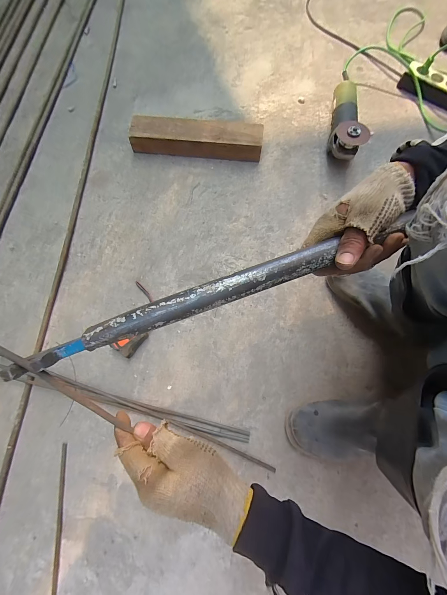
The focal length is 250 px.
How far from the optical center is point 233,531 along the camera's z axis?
9.16 inches

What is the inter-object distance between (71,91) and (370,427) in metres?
1.140

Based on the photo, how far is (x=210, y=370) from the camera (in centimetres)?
53.3

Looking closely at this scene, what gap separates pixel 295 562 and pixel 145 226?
0.637 meters

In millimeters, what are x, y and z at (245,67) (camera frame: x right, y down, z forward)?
(69, -715, 771)

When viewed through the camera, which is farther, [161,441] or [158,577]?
[158,577]

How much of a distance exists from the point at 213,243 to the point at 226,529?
1.711 feet

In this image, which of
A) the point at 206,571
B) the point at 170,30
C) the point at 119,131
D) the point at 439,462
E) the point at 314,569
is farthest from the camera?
the point at 170,30

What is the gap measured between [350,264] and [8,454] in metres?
0.685

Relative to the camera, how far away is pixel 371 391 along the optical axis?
523 mm

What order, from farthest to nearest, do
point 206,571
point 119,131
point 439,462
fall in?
point 119,131 > point 206,571 > point 439,462

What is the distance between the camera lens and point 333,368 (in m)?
0.537

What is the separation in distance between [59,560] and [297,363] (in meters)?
0.581

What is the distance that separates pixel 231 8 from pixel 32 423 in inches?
52.00

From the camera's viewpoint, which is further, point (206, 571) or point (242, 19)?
point (242, 19)

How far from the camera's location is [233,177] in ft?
2.197

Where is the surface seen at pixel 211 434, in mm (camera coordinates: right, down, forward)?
(-24, 273, 497)

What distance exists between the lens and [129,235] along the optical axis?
2.046 feet

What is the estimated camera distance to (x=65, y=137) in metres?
0.687

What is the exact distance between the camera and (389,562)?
0.234m

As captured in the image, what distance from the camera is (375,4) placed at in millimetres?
840

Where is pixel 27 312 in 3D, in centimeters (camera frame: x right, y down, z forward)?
(-44.7, 3.4, 56.7)

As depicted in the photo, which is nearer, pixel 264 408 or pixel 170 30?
pixel 264 408
